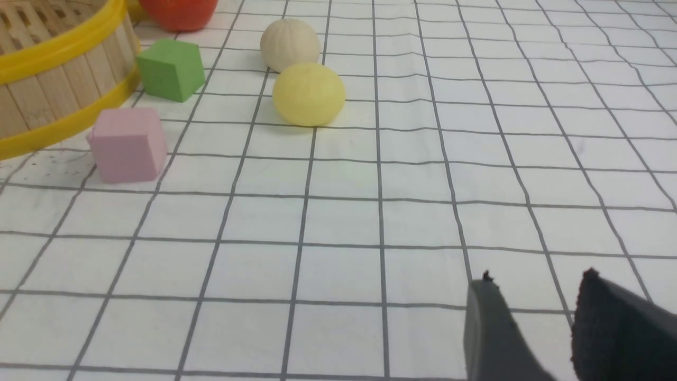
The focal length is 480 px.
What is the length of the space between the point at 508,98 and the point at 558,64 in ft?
0.278

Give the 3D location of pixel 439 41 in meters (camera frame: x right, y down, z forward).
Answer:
(0.091, -0.157, 0.478)

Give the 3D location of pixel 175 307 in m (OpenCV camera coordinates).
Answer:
(-0.089, 0.056, 0.247)

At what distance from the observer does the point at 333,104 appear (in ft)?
1.170

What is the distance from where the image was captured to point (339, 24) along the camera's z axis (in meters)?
0.504

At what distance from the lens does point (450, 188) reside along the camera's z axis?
0.318 metres

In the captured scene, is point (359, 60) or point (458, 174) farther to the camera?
point (359, 60)

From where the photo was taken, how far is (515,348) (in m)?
0.083

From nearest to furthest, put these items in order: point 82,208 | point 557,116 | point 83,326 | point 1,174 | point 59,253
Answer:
point 83,326 → point 59,253 → point 82,208 → point 1,174 → point 557,116

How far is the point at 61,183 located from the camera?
0.315 meters

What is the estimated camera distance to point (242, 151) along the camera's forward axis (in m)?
0.343

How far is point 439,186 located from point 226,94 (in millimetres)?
196

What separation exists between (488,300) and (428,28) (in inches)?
17.73

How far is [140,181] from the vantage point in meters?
0.316

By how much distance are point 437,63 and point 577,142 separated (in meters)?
0.149

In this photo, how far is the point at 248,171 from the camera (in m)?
0.327

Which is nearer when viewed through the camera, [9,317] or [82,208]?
[9,317]

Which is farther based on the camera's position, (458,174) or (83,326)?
(458,174)

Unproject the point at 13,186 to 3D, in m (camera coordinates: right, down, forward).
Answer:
(-0.217, -0.009, 0.312)

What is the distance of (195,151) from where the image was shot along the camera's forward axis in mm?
342

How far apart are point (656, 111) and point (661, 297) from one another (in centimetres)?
19.9

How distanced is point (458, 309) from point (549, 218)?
0.096 m

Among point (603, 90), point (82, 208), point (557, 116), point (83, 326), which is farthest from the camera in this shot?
point (603, 90)
